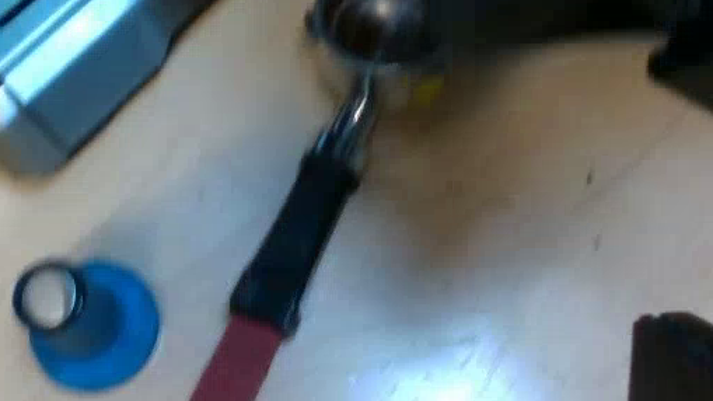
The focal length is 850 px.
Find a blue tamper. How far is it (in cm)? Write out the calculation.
Location: (84, 325)
Opposite edges: (30, 345), (153, 291)
Size in the image = √((153 - 30)² + (345 - 291)²) = 134 px
Physical size ≈ 5.0 cm
Depth = focal length · physical size / size in the image = 850 · 5.0 / 134 = 31.7 cm
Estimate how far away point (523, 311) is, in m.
0.338
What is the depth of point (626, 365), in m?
0.331
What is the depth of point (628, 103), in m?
0.362
